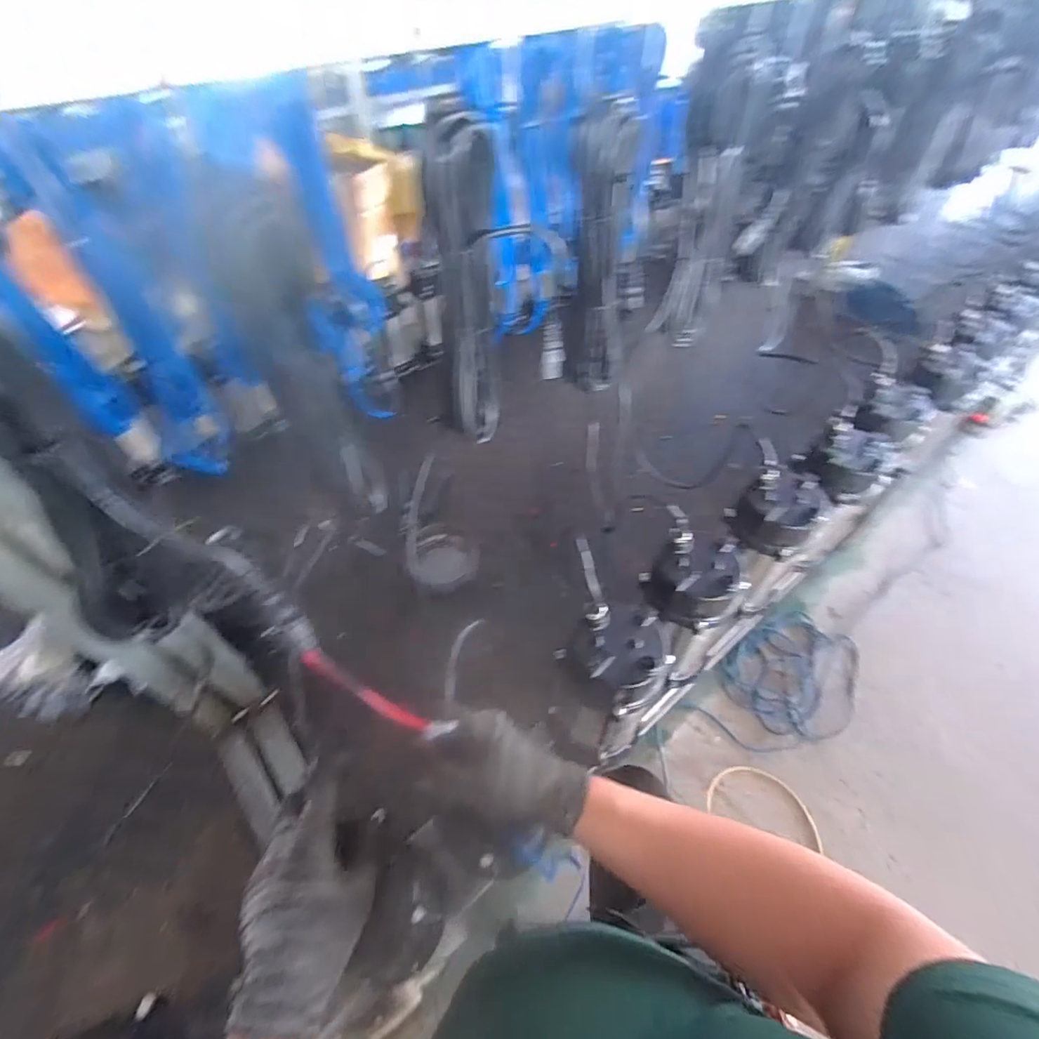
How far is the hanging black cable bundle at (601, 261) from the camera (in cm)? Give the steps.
Edge pixels: (610, 98), (582, 388)
True span ≈ 37.1 cm
Span in pixels = √((610 − 582)² + (388 − 98)²) = 291 px
Focal length ≈ 500 px
Depth = focal length × true span ÷ span in pixels = 500 × 37.1 ÷ 291 = 63.7 cm
